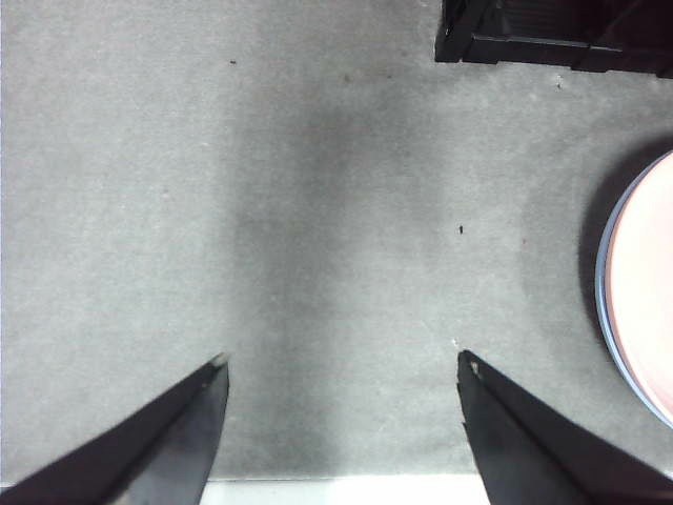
The gripper's remaining advance to be level with the pink plate at [652, 296] is 0.178 metres.
